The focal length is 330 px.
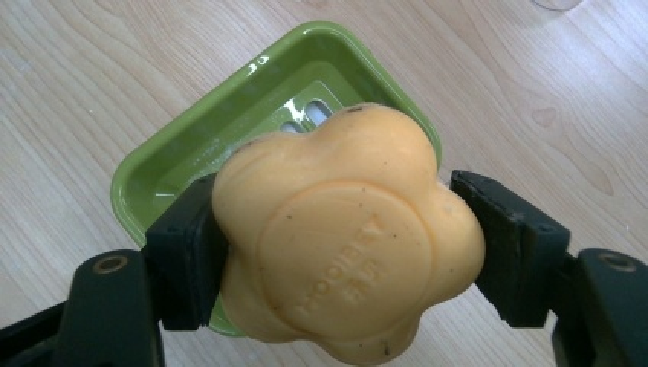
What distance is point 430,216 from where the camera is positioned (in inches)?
2.55

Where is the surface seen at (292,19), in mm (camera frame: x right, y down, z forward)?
(-17, -93, 187)

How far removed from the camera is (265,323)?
0.236 feet

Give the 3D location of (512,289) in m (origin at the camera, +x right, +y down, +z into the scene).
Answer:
(0.042, 0.023, 0.072)

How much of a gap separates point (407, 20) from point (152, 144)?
0.15 meters

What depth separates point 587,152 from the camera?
0.18m

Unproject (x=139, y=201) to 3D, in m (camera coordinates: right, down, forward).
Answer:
(-0.078, 0.007, 0.141)

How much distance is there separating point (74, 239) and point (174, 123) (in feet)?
0.29

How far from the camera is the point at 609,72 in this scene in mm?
190

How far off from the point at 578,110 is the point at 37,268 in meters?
0.30

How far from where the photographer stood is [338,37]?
0.15 meters

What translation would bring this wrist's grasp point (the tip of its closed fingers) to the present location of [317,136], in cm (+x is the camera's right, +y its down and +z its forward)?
(-1.0, -1.8, -4.5)

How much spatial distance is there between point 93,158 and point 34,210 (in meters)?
0.04

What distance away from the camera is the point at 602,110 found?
0.19 metres

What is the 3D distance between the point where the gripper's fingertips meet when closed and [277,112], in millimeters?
77

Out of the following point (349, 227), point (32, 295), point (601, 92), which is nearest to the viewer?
point (349, 227)

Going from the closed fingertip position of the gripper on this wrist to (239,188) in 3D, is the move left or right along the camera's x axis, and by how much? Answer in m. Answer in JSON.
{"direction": "left", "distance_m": 0.026}

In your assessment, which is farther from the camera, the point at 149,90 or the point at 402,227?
the point at 149,90

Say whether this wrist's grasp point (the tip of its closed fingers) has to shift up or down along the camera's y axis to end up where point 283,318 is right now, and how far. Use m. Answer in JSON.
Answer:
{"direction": "down", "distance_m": 0.020}

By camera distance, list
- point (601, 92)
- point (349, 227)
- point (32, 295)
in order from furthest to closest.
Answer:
point (601, 92), point (32, 295), point (349, 227)

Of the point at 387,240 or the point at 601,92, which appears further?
the point at 601,92

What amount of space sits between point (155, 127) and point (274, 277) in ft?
0.47

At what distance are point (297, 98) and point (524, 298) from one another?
13.2 cm

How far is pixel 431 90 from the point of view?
0.19m

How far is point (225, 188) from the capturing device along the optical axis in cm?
6.8

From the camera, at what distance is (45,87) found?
17.6cm

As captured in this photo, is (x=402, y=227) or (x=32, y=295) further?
(x=32, y=295)
